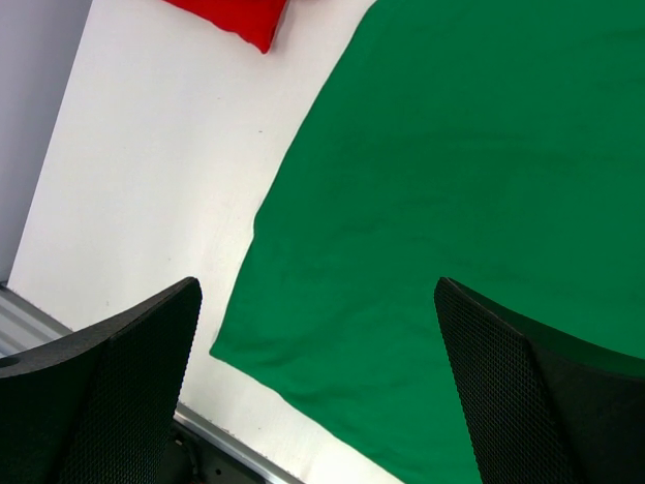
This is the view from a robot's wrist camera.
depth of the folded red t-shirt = 14in
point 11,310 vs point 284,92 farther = point 11,310
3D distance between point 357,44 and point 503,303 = 10in
